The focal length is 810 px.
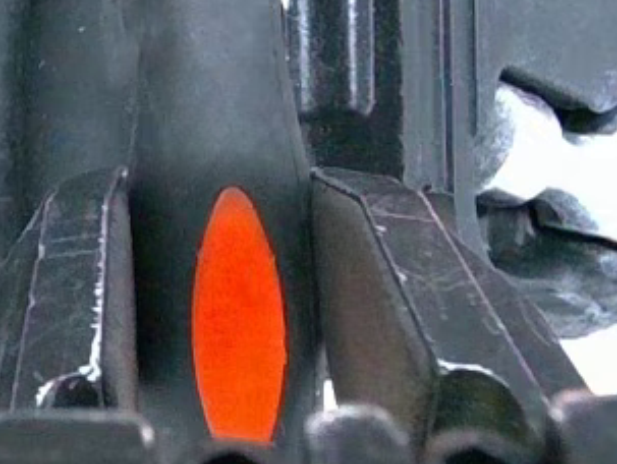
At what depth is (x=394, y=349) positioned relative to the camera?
7.1cm

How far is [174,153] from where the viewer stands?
0.285ft

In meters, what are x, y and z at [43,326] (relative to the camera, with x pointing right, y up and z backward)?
(-0.021, -0.008, -0.064)

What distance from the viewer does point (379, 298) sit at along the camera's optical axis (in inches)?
2.93

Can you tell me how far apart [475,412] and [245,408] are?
3.1 cm

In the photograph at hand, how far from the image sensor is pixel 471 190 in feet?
0.429

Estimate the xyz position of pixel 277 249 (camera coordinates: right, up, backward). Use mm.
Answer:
(-3, -2, -90)

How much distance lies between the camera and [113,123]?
98 millimetres

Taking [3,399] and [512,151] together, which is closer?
[3,399]

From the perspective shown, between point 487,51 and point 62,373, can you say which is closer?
point 62,373

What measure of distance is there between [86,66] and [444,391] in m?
0.061

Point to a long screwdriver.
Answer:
(212, 94)

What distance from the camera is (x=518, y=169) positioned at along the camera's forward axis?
143 millimetres

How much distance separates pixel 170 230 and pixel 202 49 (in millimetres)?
20

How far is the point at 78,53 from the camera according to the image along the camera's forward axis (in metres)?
0.099

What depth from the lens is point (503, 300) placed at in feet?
0.235

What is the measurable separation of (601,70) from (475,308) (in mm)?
98

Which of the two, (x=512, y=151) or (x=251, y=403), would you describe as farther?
(x=512, y=151)
